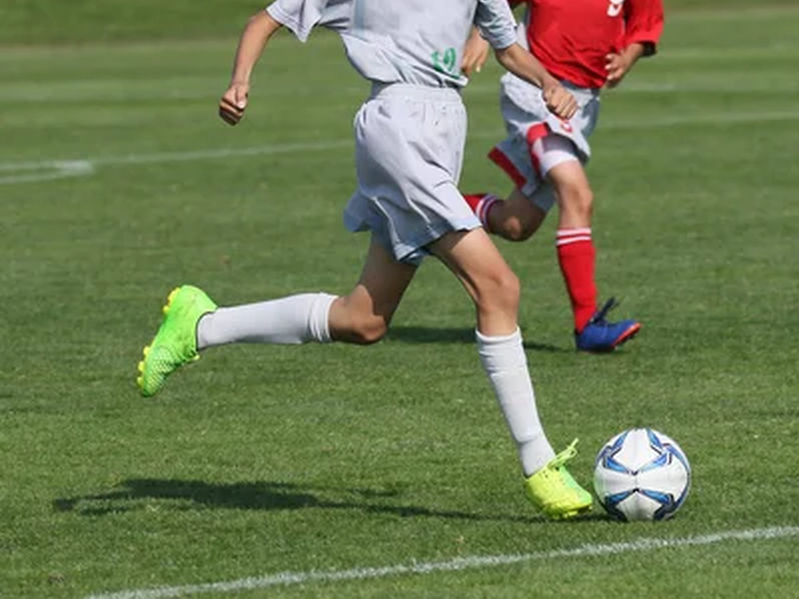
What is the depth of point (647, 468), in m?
15.297
